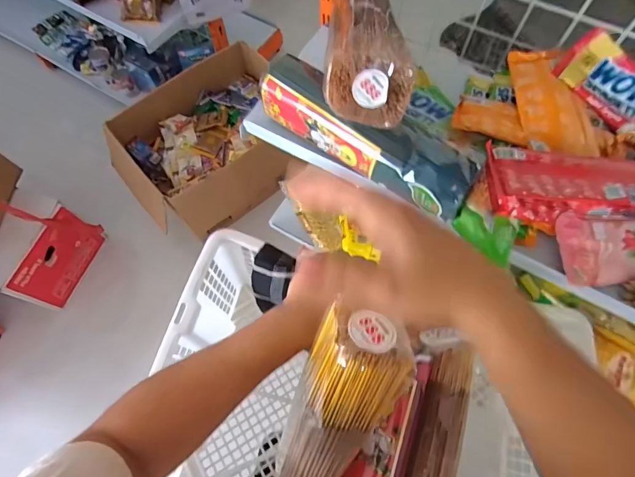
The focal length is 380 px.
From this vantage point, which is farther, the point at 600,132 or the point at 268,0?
the point at 268,0

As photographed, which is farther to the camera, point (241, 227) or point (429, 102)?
point (241, 227)

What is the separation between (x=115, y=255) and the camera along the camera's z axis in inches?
57.38

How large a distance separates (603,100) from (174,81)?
126.7cm

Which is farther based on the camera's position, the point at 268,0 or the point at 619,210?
the point at 268,0

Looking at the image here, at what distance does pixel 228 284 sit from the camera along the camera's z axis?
547mm

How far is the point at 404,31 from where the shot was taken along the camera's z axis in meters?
0.655

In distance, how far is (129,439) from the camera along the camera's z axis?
318mm

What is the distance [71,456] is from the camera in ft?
0.915

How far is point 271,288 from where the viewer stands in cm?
45.6

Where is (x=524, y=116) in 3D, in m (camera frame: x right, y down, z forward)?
(0.288, -0.170, 0.535)

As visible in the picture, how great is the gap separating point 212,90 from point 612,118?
1253mm

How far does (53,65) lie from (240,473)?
6.408ft

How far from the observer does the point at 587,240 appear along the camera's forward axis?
0.492m

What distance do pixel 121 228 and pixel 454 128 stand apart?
4.289 feet

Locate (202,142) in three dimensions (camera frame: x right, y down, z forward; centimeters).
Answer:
(-41.7, -34.7, 138.6)

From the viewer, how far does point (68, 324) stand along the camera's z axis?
4.583 ft

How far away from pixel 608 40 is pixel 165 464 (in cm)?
73.1

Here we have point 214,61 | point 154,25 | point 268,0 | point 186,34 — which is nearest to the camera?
point 154,25

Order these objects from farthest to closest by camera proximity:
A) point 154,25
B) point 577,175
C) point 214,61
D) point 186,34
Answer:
1. point 186,34
2. point 214,61
3. point 154,25
4. point 577,175

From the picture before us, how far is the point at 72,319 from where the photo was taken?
1.404m

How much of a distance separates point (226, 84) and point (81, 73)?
766mm

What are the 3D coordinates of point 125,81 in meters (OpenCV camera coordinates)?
(-0.791, -0.647, 1.581)
